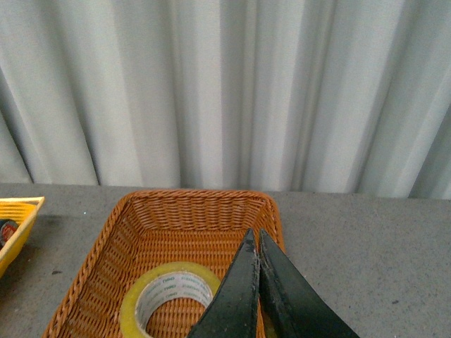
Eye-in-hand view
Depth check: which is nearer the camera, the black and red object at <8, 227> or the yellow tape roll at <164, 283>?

The yellow tape roll.

